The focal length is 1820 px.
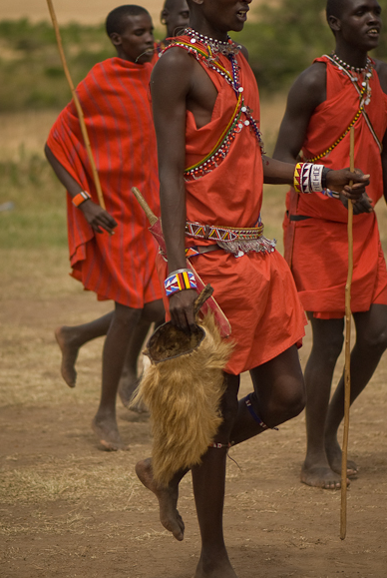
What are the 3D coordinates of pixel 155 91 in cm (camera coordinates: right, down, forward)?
(-12, -64, 591)

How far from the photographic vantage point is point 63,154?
998 centimetres

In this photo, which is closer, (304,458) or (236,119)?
(236,119)

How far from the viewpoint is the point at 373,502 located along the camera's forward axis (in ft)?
26.2

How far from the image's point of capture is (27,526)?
7.65 m

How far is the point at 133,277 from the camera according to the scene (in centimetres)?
996

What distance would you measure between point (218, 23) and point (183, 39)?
134 millimetres

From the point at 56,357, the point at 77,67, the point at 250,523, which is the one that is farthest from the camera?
the point at 77,67

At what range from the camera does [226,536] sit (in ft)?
24.3

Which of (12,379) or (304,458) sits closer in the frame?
(304,458)

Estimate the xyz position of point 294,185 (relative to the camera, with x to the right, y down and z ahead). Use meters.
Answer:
(0.37, -0.38, 6.61)

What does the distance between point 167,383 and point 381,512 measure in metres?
2.21

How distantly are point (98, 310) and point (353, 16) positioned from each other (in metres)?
7.83

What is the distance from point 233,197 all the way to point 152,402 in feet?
2.43

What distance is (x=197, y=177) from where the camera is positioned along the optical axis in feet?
19.8

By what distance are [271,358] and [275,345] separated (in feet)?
0.15

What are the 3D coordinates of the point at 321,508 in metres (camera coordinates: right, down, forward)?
(0.55, 0.95, 7.91)

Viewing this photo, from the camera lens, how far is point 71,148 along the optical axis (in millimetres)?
9979

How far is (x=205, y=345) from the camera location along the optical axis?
5773 millimetres

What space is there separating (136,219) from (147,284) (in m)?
0.36

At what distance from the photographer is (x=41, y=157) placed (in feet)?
102

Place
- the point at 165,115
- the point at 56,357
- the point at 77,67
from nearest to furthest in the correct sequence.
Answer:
1. the point at 165,115
2. the point at 56,357
3. the point at 77,67

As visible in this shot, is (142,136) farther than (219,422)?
Yes
